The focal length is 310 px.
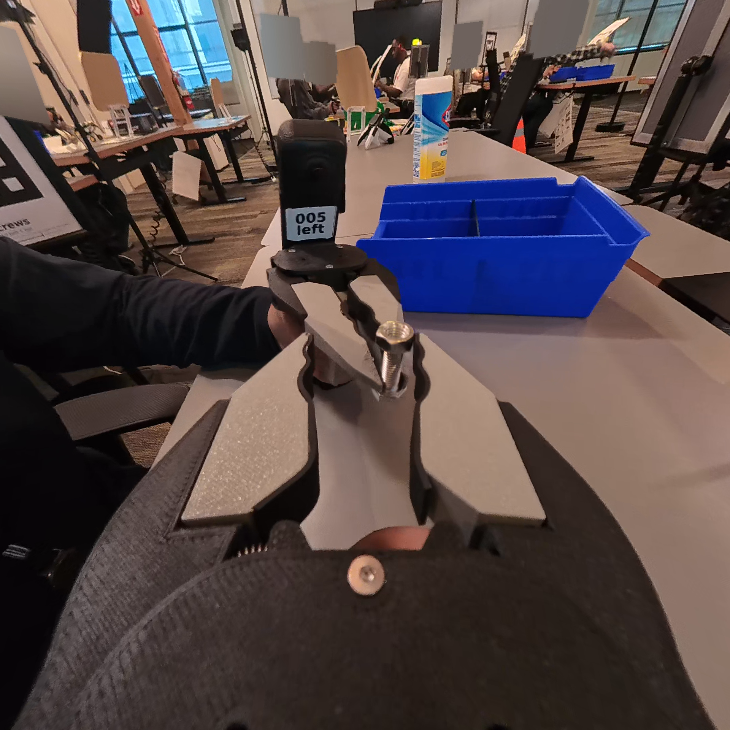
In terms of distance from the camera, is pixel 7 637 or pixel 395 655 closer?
pixel 395 655

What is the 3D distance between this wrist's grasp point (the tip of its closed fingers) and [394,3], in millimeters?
6985

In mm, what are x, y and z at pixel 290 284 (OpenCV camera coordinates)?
(-52, -56, 212)

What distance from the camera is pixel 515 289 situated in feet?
1.149

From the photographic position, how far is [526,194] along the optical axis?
45.3 centimetres

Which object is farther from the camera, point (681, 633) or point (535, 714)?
point (681, 633)

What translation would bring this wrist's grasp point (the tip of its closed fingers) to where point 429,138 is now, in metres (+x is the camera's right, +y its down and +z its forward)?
(0.155, -0.533, 0.587)

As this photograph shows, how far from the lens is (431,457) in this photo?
0.245 ft

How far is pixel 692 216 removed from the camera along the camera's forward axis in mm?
2001

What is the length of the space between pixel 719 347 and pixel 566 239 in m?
0.195

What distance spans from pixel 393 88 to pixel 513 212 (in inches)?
177.82

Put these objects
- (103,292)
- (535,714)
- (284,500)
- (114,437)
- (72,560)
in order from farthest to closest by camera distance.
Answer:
(114,437) → (103,292) → (72,560) → (284,500) → (535,714)

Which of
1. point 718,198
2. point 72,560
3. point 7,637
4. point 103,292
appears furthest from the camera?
point 718,198

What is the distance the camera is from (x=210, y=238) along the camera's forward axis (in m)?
2.792

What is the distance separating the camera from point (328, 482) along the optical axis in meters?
0.246

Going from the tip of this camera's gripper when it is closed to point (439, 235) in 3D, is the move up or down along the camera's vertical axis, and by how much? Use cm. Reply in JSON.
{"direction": "up", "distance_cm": 20.0}

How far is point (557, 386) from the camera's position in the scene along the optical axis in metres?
0.294

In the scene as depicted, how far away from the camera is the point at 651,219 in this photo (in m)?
0.545

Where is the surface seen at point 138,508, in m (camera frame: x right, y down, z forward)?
(-0.047, 0.030, 0.063)

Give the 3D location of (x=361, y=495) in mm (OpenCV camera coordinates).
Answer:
(-3, 101, 235)

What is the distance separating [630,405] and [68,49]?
6.202 metres

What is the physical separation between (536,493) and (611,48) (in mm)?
5834

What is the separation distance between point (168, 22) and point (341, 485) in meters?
7.304

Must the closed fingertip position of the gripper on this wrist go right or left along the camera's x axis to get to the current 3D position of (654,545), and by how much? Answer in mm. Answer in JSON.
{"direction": "right", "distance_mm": 184}

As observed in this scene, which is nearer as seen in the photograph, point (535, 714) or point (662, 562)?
point (535, 714)

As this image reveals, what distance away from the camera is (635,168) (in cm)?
327.3

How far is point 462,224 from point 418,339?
44.6 cm
